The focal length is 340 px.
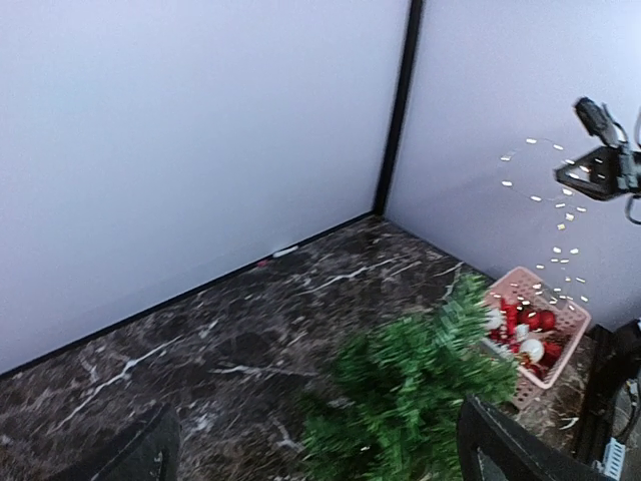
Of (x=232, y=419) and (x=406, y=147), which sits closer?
(x=232, y=419)

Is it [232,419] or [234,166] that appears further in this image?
[234,166]

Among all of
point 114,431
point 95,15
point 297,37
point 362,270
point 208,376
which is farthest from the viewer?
point 362,270

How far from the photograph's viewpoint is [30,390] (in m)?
0.383

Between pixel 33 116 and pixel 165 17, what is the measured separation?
0.757 feet

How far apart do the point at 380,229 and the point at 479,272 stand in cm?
28.9

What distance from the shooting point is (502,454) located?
0.062 meters

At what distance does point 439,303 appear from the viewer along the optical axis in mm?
683

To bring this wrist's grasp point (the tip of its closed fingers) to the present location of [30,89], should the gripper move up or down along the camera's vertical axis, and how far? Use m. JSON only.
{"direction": "up", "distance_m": 0.249}

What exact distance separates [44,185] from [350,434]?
1.612 feet

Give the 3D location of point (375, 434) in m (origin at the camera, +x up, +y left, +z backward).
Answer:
(-0.151, -0.050, -0.240)

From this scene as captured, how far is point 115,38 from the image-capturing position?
35.8 centimetres

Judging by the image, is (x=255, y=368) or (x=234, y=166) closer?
(x=255, y=368)

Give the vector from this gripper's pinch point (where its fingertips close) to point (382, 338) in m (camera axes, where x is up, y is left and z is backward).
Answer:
(-0.024, -0.054, -0.176)

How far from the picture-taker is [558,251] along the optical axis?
27.33 inches

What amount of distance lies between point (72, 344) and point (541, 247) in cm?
103.8

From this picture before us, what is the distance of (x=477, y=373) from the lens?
9.08 inches

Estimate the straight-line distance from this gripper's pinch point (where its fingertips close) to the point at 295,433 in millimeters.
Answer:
392

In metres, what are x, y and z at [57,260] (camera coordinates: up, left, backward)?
(-0.028, 0.396, -0.434)

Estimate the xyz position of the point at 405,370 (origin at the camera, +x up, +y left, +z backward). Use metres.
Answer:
(-0.099, -0.072, -0.247)

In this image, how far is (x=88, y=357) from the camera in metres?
0.466

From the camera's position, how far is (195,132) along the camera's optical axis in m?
0.526

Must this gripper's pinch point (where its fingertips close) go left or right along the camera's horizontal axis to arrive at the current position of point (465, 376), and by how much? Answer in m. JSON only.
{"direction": "right", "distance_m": 0.116}

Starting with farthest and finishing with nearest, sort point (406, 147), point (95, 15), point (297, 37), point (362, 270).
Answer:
point (406, 147)
point (362, 270)
point (297, 37)
point (95, 15)

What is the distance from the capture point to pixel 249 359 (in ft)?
1.724

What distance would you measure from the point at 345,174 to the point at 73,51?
0.676m

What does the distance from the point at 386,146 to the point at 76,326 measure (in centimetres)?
87.9
